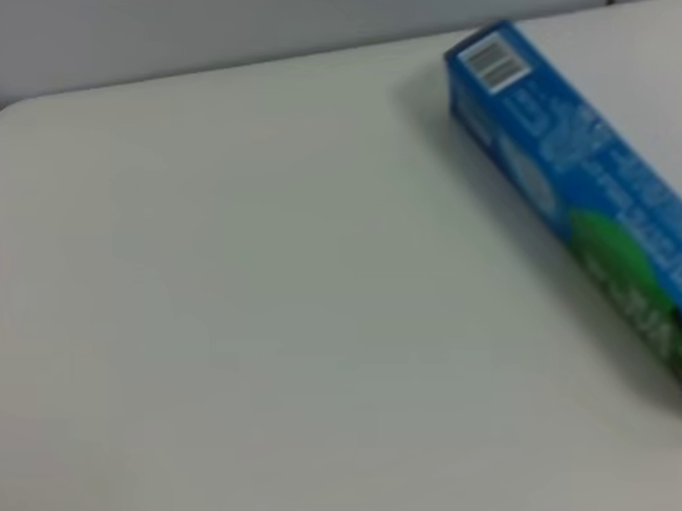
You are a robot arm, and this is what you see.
Input: Please tell me the depth of the point at x=256, y=411 as seen from the camera. Report lengths in inches.
Output: The point at x=256, y=411 sits about 20.7 in away.
Input: How far does the point at x=602, y=333 lie from the point of view of this shot? Report lengths in inches.
Output: 20.6 in, roughly.
Input: Now find how far the point at x=602, y=333 is from the point at x=398, y=421. Report lengths in inches.
Output: roughly 4.5 in
